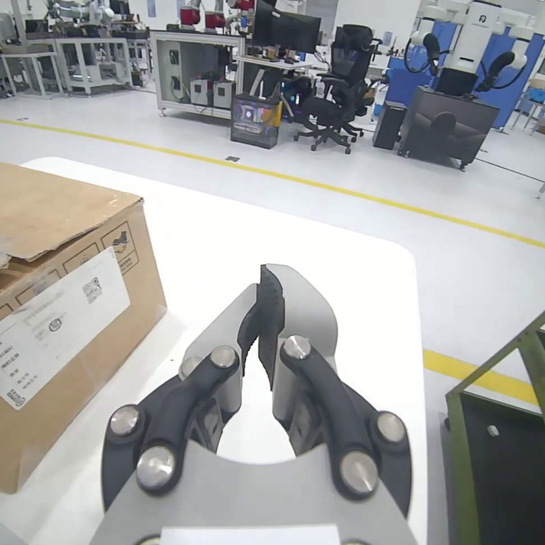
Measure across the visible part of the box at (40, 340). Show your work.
Physical span ~ 27.3 cm
Edges: (40, 171), (40, 460)
Span in pixels = 460 - 171 = 289 px
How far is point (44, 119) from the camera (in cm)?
293.6
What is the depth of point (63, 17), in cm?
345.7
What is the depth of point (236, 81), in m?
2.896
